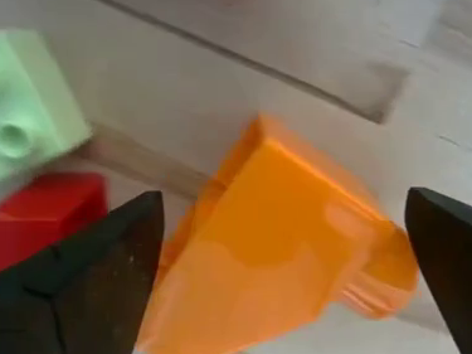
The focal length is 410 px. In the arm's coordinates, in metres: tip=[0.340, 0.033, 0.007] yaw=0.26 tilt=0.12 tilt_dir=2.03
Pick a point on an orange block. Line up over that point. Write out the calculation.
Orange block: at (287, 245)
Going straight down, the gripper lands at: (296, 212)
Error right in the image ≈ -0.003 m
Error up in the image ≈ 0.000 m
Image right, in the arm's axes = (cos(yaw), sin(yaw)) = (cos(0.26), sin(0.26)) = (0.966, 0.257)
Image up, in the arm's axes = (-sin(yaw), cos(yaw)) = (-0.257, 0.966)
Move = error right × image right + error up × image up = -0.003 × (0.966, 0.257) + 0.000 × (-0.257, 0.966) = (-0.003, -0.001) m
New position = tip + move = (0.340, 0.033) + (-0.003, -0.001) = (0.337, 0.032) m
Length of the move = √((-0.003)² + (-0.001)²) = 0.003 m
Already lined up (within 0.02 m)? 0.003 < 0.02, so yes
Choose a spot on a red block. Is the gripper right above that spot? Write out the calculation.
Red block: at (61, 203)
Going straight down, the gripper lands at: (296, 212)
Error right in the image ≈ -0.059 m
Error up in the image ≈ 0.005 m
Image right, in the arm's axes = (cos(yaw), sin(yaw)) = (cos(0.26), sin(0.26)) = (0.966, 0.257)
Image up, in the arm's axes = (-sin(yaw), cos(yaw)) = (-0.257, 0.966)
Move = error right × image right + error up × image up = -0.059 × (0.966, 0.257) + 0.005 × (-0.257, 0.966) = (-0.058, -0.010) m
New position = tip + move = (0.340, 0.033) + (-0.058, -0.010) = (0.282, 0.023) m
Length of the move = √((-0.058)² + (-0.010)²) = 0.059 m
Lined up (within 0.02 m)? 0.059 ≥ 0.02, so no
